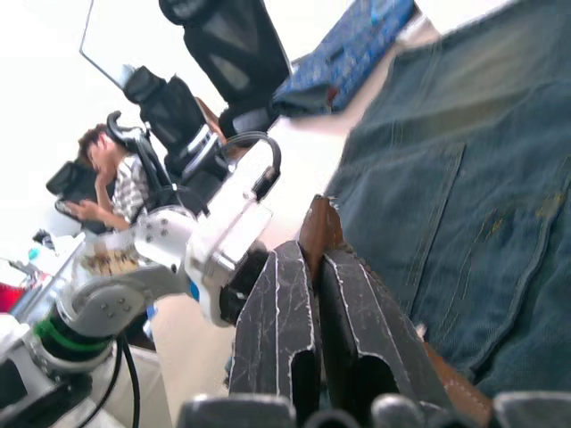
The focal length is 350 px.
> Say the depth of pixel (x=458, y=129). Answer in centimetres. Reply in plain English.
Along the camera's viewing axis, pixel (x=458, y=129) is 32.3 centimetres out.
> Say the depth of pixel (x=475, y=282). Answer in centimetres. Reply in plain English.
Along the camera's viewing axis, pixel (x=475, y=282) is 21.7 centimetres out.
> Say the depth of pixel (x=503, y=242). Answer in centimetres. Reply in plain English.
Along the camera's viewing axis, pixel (x=503, y=242) is 22.0 centimetres out.
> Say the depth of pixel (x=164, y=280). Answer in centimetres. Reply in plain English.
Along the camera's viewing axis, pixel (x=164, y=280) is 26.5 centimetres out.
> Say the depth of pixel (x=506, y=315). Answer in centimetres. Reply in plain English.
Along the camera's viewing axis, pixel (x=506, y=315) is 19.2 centimetres out.
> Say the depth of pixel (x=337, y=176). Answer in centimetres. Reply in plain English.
Along the camera's viewing axis, pixel (x=337, y=176) is 42.1 centimetres out.
